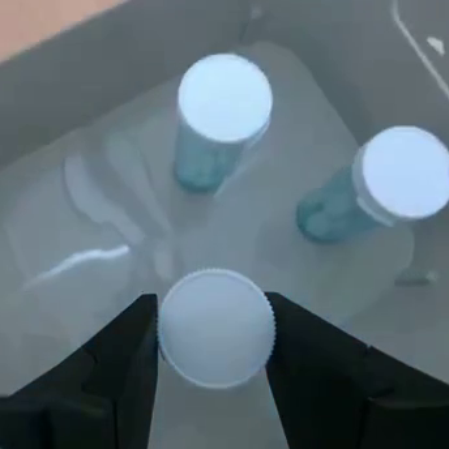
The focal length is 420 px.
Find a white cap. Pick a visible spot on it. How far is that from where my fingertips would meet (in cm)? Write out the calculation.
Where the fingertips would meet: pixel (206, 309), depth: about 10.9 cm
White cap: pixel (214, 312), depth: about 10.0 cm
Forward = object depth - fingertip depth = 10.0 - 10.9 = -0.9 cm
Right of the fingertips: about 0.1 cm
Down from the fingertips: about -0.1 cm
Straight-line distance = sqrt(forward^2 + right^2 + down^2) = sqrt((-0.9)^2 + 0.1^2 + (-0.1)^2) = 0.9 cm
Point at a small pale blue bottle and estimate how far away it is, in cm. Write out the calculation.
Location: (392, 189)
Edges: (362, 148), (385, 226)
Size in the image = sqrt((385 - 362)^2 + (226 - 148)^2) = 81 px
Real size: about 2.3 cm
Depth = focal length * real size / size in the image = 420 * 2.3 / 81 = 11.9 cm
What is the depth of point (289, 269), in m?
0.173
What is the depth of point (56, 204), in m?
0.172
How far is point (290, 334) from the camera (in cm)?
8.3
